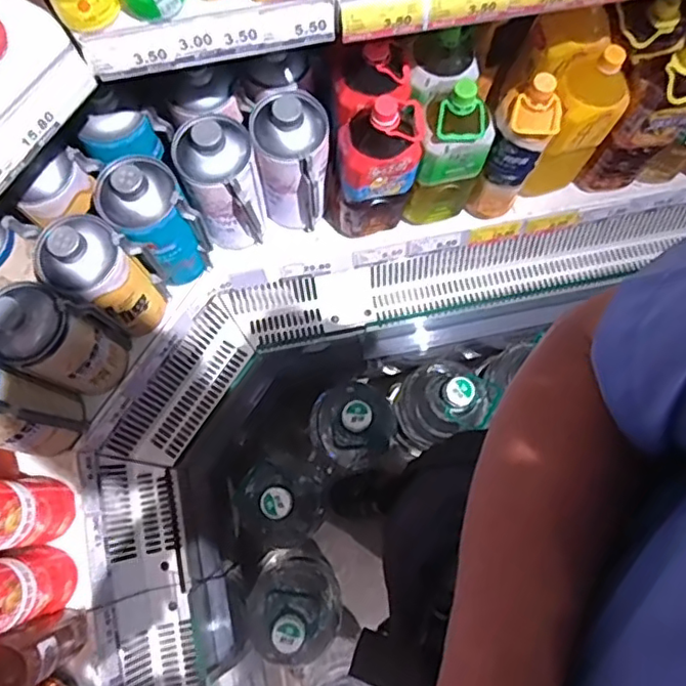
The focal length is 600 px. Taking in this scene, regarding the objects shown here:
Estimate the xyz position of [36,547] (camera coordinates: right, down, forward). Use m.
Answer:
(-0.422, 0.281, 0.833)

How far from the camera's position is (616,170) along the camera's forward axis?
98.8cm

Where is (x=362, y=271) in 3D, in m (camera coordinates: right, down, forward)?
(0.035, -0.125, 1.066)

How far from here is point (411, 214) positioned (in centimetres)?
101.1

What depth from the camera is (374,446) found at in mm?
1138

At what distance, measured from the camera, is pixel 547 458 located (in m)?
0.303

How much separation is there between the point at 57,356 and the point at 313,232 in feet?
1.495

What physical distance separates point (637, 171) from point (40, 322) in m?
0.938

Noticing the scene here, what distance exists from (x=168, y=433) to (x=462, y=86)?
2.314 ft

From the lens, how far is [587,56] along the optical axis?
86.6 cm

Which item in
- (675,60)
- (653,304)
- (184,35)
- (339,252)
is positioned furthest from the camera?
(339,252)

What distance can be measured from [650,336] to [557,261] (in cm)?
87.6

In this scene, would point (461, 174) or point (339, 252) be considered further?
point (339, 252)

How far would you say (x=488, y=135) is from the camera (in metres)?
0.842

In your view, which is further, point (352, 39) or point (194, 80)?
point (194, 80)

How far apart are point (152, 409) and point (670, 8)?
3.149ft

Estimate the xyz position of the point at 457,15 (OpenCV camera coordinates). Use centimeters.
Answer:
(12.8, -36.6, 67.6)

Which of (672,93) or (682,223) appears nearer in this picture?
(672,93)

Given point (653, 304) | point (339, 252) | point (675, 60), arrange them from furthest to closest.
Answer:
point (339, 252), point (675, 60), point (653, 304)

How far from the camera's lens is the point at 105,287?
30.67 inches

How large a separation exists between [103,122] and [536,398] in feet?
2.350

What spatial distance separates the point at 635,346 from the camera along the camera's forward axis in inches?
11.23

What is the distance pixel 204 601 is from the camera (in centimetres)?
93.8
